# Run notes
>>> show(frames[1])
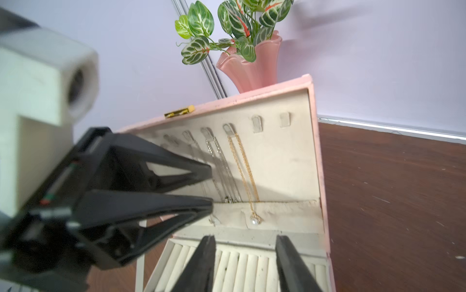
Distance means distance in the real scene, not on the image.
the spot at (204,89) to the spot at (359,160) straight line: 59.8 centimetres
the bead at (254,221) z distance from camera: 20.5 centimetres
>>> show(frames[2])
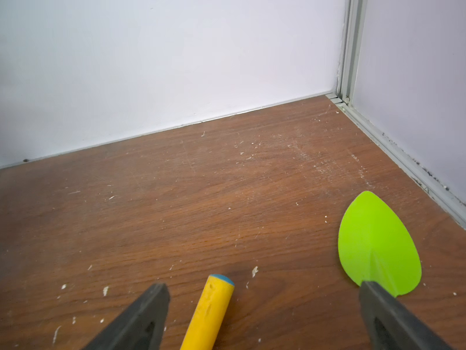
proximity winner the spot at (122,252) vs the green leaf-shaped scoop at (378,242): the green leaf-shaped scoop at (378,242)
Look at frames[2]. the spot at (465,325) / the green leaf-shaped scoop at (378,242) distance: 8.4 centimetres
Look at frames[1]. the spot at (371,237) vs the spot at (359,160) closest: the spot at (371,237)
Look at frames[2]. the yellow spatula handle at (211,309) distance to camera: 18.2 centimetres
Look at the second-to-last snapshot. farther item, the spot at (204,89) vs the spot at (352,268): the spot at (204,89)
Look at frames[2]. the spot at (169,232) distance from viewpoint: 28.1 centimetres
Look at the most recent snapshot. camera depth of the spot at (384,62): 35.0 centimetres
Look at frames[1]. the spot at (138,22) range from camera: 50.2 centimetres
